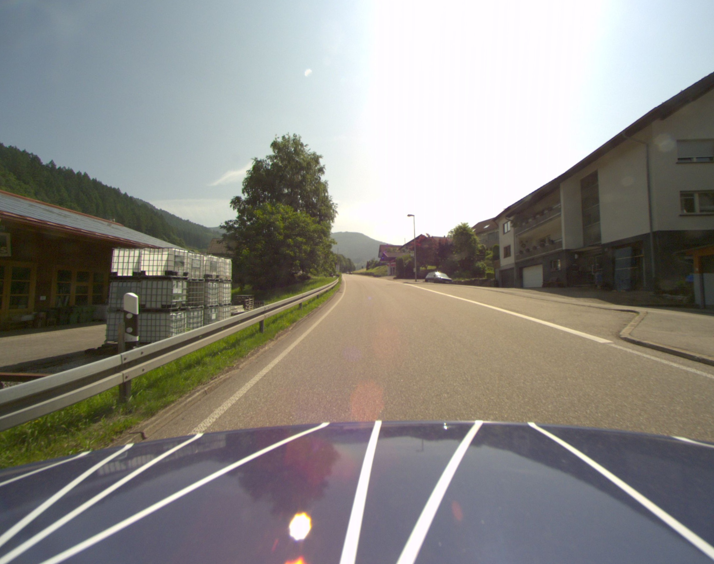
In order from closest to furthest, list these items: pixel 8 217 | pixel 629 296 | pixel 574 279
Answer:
pixel 8 217
pixel 629 296
pixel 574 279

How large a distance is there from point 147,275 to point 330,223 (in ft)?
90.8

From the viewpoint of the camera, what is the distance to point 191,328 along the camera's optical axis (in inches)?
490

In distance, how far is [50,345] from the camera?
44.0ft

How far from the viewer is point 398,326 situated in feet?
29.3

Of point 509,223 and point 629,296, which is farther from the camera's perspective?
point 509,223

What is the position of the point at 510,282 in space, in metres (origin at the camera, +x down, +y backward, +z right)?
(0.08, -32.56, 17.47)

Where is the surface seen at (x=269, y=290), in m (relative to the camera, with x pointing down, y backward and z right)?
(0.83, -30.74, -8.64)

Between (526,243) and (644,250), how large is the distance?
567 inches

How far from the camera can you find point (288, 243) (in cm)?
2736

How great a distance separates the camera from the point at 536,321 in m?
8.74

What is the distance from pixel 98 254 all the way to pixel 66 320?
17.1 feet

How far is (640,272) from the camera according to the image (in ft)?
51.3

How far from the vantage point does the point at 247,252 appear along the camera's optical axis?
25.1m

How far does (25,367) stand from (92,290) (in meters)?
14.3

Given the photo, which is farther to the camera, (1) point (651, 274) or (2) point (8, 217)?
(1) point (651, 274)

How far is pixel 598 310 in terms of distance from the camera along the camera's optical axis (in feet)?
34.3

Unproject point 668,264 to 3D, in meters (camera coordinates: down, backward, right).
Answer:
(-0.88, -13.89, 15.78)

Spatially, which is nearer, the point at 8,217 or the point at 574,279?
the point at 8,217

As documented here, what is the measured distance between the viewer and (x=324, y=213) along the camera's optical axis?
3687cm

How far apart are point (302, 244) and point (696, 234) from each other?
1051 inches

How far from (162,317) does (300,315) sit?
5061 mm

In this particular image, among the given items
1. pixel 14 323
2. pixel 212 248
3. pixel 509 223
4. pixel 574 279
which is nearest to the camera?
pixel 14 323
